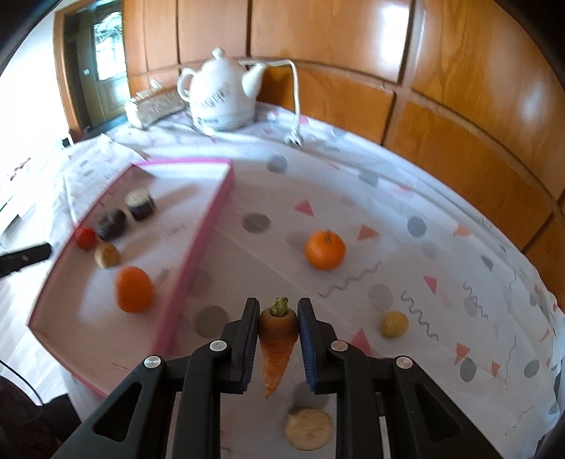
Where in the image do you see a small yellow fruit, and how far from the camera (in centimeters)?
(394,324), 16.2 centimeters

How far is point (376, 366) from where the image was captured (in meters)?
0.065

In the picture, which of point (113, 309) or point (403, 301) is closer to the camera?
point (113, 309)

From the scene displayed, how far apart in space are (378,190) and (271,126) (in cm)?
28.8

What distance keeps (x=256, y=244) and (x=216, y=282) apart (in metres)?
0.059

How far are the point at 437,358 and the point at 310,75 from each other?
1.680 feet

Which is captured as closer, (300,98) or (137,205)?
(137,205)

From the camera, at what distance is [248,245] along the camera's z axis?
0.728ft

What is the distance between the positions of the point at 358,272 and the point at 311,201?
11.0cm

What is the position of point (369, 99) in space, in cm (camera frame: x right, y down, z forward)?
(17.1, -27.1, 30.9)

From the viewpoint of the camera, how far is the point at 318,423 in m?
0.108

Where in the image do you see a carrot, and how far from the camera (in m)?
(277, 339), 0.104 m

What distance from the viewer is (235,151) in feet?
1.045

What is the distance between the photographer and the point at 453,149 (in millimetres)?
256

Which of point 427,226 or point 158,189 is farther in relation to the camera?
point 158,189

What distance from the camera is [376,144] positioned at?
0.358 metres

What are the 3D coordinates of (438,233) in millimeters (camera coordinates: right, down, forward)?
(223, -17, 241)

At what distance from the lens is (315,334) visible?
0.082 metres

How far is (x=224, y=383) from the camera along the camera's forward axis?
0.200ft
